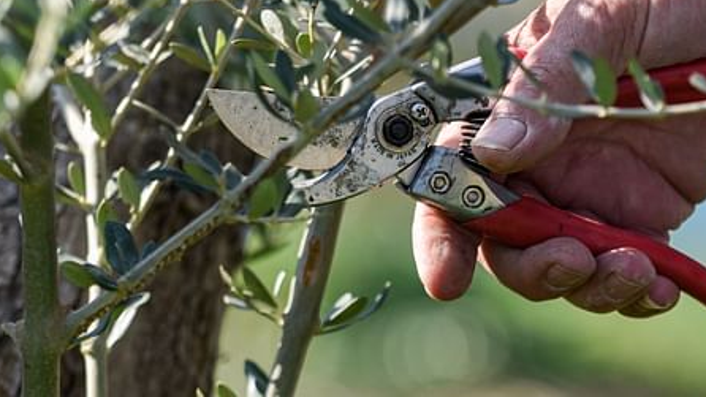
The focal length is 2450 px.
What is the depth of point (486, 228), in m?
0.892
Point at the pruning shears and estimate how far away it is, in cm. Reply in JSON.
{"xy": [461, 171], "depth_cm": 87.6}
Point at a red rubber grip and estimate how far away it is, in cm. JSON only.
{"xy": [603, 239], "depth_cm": 90.1}
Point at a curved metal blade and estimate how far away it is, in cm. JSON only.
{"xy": [280, 130], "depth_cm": 81.8}
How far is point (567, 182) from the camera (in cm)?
96.5
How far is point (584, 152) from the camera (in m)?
0.968
